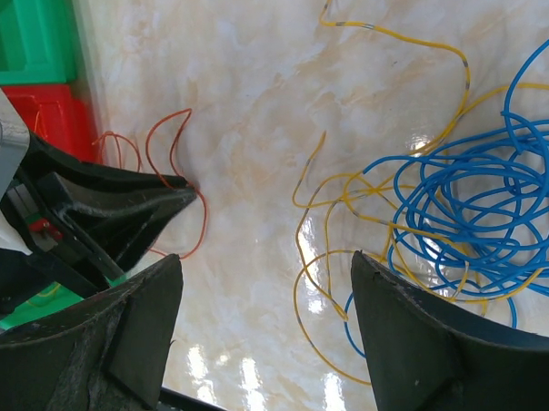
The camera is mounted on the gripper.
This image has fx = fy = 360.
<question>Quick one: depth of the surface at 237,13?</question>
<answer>23.1 cm</answer>
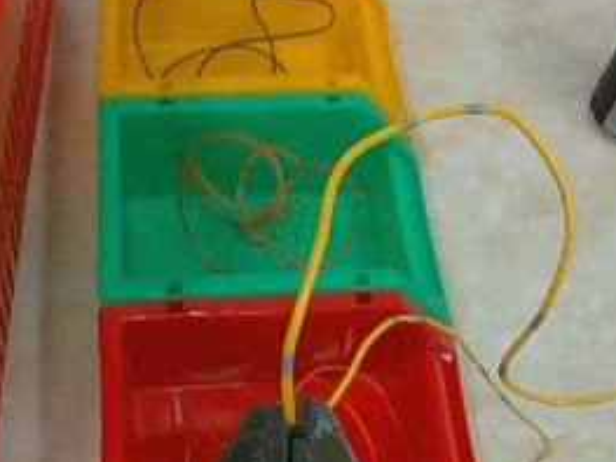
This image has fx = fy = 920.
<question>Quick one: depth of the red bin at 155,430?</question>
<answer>46.1 cm</answer>
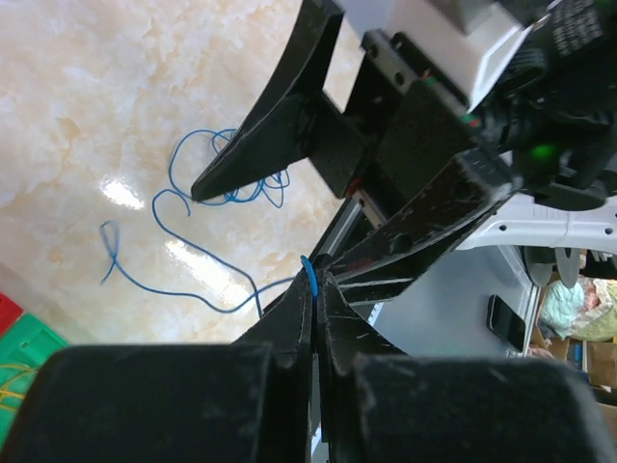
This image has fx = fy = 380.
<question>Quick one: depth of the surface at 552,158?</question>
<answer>21.4 cm</answer>
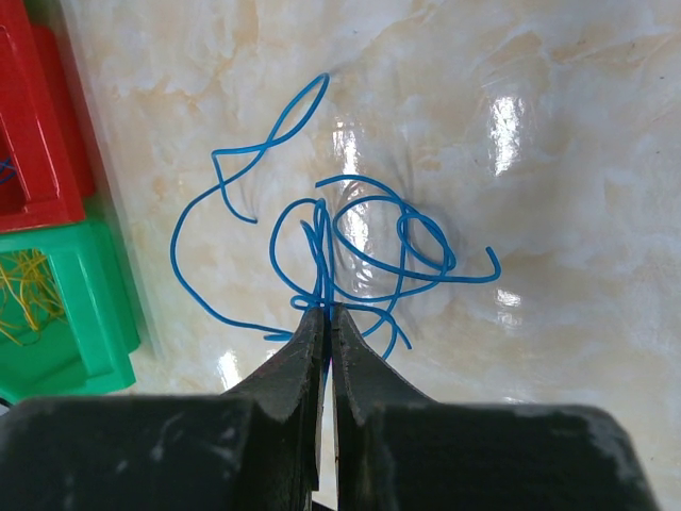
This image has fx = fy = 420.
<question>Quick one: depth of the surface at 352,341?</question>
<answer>10.9 cm</answer>
